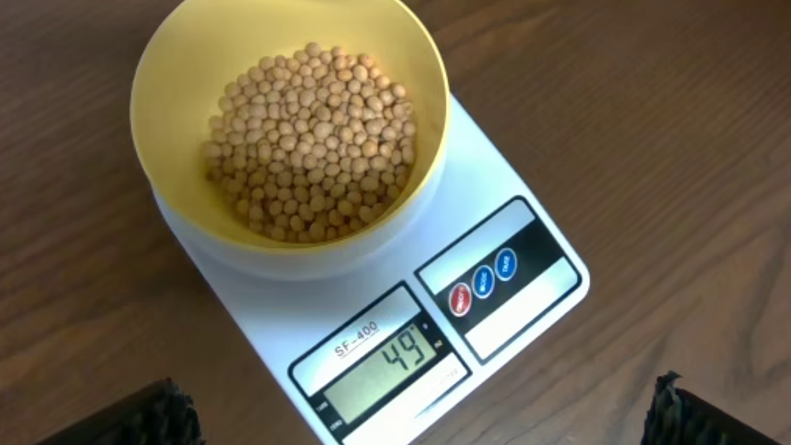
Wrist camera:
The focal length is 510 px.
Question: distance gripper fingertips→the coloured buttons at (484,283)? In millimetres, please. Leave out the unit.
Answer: 155

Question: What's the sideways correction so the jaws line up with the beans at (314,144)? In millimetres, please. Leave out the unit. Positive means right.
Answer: -48

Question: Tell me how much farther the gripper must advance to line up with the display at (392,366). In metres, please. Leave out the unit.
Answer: 0.115

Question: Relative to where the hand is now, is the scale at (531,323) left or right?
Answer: right

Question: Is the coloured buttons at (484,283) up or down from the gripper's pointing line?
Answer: down

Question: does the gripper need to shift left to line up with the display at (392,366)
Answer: Yep

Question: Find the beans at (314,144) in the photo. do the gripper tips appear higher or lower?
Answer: Lower

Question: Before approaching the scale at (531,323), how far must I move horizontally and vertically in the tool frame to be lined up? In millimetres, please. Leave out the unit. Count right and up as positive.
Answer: 52, -75

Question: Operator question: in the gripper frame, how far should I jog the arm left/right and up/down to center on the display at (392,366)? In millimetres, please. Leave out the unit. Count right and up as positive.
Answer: -15, -85

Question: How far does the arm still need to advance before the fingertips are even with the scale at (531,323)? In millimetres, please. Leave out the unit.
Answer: 134

